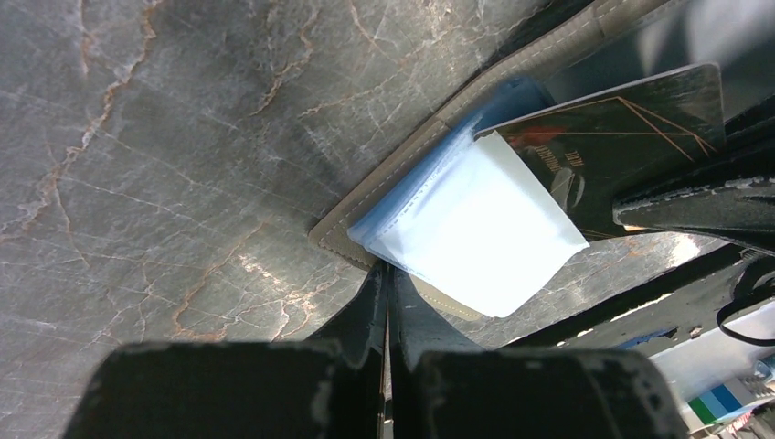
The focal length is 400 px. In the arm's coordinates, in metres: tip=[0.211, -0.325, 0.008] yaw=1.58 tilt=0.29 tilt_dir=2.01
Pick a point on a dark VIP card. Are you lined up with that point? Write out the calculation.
Dark VIP card: at (599, 145)
Where the gripper would land: (386, 263)
Gap right in the picture: about 0.057 m
Gap up in the picture: about 0.055 m
Picture right, in the arm's axes = (cos(yaw), sin(yaw)) = (cos(1.58), sin(1.58)) = (-0.009, 1.000)
Picture up, in the arm's axes = (-sin(yaw), cos(yaw)) = (-1.000, -0.009)
Move = gap right * picture right + gap up * picture up = 0.057 * (-0.009, 1.000) + 0.055 * (-1.000, -0.009) = (-0.056, 0.057) m
New position = tip + move = (0.211, -0.325) + (-0.056, 0.057) = (0.155, -0.268) m
Length of the move = sqrt((-0.056)^2 + 0.057^2) = 0.080 m
Lined up (within 0.02 m)? 0.080 >= 0.02, so no
